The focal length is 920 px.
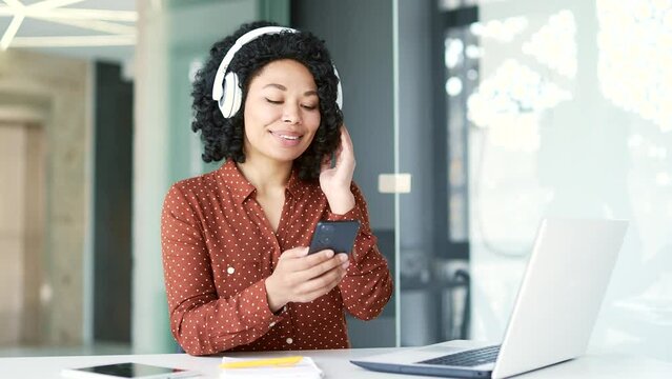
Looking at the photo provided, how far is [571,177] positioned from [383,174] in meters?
1.12

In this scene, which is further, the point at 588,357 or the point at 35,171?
the point at 35,171

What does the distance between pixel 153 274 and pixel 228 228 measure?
252cm

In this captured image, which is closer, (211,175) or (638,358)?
(638,358)

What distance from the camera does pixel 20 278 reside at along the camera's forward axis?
13.9 ft

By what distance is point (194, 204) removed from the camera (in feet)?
6.81

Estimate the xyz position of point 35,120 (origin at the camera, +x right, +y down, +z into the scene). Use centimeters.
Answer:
(-139, -32, 425)

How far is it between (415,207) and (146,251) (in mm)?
1327

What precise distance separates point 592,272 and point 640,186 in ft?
6.71

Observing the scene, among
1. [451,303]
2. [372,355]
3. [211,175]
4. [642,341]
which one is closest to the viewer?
[372,355]

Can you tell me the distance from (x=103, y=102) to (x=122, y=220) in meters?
0.57

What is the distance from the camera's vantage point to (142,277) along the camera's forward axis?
4.50 meters

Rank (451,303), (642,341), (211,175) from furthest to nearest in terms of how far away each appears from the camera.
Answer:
(451,303)
(642,341)
(211,175)

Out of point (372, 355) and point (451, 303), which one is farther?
point (451, 303)

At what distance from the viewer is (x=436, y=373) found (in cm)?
153

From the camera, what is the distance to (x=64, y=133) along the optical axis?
4328 mm

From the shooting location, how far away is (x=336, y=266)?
1671 mm

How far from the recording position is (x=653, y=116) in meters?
3.51

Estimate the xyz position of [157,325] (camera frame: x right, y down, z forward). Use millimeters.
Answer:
(-881, 671, 4539)

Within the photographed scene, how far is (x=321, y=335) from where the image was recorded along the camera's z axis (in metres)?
2.13

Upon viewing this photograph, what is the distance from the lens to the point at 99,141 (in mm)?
4410

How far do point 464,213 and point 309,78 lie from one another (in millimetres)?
2117

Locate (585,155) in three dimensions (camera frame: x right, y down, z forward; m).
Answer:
(1.00, -0.14, 3.71)
